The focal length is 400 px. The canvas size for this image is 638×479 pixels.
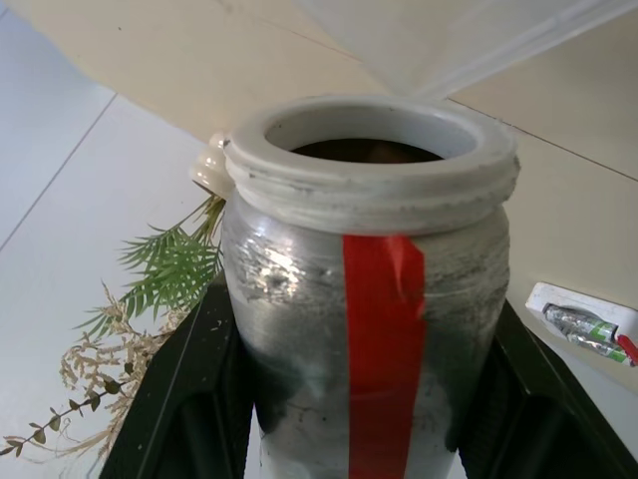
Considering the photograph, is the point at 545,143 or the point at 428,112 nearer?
the point at 428,112

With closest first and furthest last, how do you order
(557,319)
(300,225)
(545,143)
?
(300,225), (545,143), (557,319)

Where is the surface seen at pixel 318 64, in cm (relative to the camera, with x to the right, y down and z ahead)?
(0.1, -12.4, 27.7)

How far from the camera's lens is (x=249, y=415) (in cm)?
7.4

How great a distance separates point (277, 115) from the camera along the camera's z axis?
6.5 cm

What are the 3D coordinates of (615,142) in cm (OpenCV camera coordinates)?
(12.4, -4.1, 16.3)

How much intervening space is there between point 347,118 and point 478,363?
4.6 cm

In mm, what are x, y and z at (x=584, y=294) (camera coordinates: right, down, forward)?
(237, 48, 347)

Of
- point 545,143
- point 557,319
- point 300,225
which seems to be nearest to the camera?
point 300,225

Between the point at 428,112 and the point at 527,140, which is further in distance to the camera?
the point at 527,140

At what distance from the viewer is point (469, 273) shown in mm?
55

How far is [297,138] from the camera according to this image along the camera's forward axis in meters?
0.067

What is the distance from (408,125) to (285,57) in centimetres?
26.0

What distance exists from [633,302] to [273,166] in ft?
1.164

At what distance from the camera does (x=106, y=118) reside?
0.792 m

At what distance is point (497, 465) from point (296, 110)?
66 mm

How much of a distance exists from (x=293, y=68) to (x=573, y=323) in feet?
1.131

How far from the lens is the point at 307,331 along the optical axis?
0.184ft

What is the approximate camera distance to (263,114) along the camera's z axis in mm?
65

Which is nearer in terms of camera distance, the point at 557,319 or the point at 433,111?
the point at 433,111

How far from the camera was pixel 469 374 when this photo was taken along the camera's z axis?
0.204ft

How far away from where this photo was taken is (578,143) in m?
0.180

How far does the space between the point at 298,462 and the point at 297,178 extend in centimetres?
5.1
